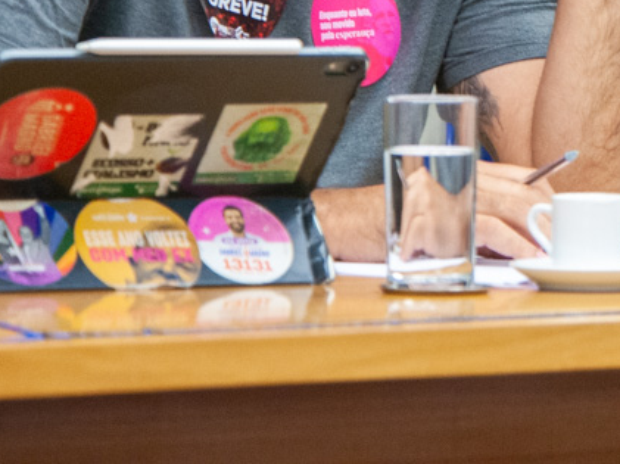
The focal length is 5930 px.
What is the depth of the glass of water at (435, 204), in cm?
475.1
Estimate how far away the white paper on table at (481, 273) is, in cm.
482.1
